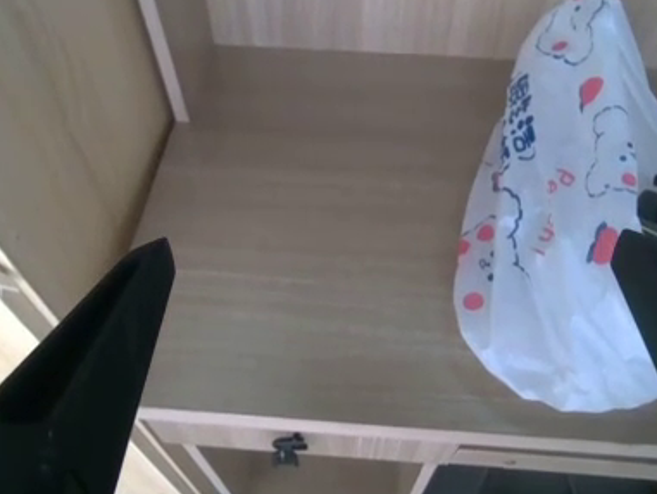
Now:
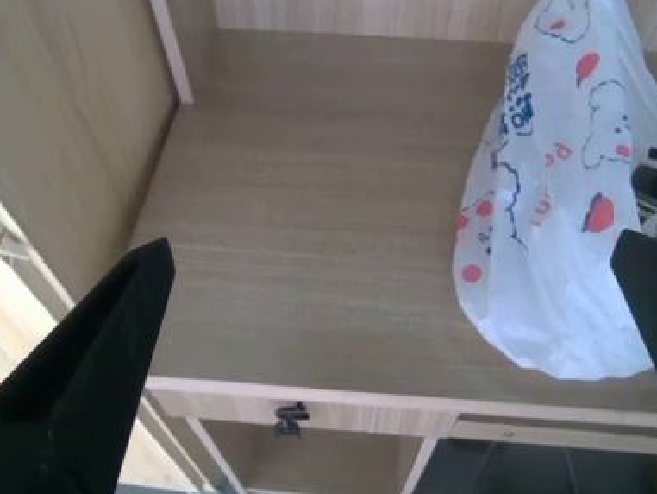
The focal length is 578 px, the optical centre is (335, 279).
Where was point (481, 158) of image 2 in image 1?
[482, 180]
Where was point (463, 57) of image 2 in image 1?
[462, 75]
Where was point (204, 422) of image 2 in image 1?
[201, 448]
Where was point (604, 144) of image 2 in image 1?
[609, 172]
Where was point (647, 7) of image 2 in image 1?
[649, 25]
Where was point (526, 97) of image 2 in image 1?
[528, 120]
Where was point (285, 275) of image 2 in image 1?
[282, 301]
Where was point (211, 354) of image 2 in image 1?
[206, 385]
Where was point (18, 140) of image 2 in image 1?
[6, 170]
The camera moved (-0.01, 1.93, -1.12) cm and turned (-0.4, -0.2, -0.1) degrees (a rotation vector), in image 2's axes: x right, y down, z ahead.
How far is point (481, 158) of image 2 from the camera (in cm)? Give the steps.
Match in image 1: (482, 180)
Lens distortion: small
Corrected for the turn = (482, 180) rotated by (0.4, 0.2, 0.1) degrees = (485, 176)
Parallax in y = 176 - 158 = 18 px
Pixels from centre = 176 - 279 = -103 px
Depth = (focal length · move down - pixels from centre · move ahead) / parallax = (578 · 1.93 - (-103) · (-1.12)) / 18 = (1115.54 - 115.36) / 18 = 1000.18 / 18 = 55.6 cm
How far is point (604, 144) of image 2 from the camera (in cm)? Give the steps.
Match in image 1: (609, 172)
Lens distortion: small
Corrected for the turn = (609, 172) rotated by (0.4, 0.2, 0.1) degrees = (612, 168)
Parallax in y = 168 - 144 = 24 px
Pixels from centre = 168 - 279 = -111 px
Depth = (focal length · move down - pixels from centre · move ahead) / parallax = (578 · 1.93 - (-111) · (-1.12)) / 24 = (1115.54 - 124.32) / 24 = 991.22 / 24 = 41.3 cm
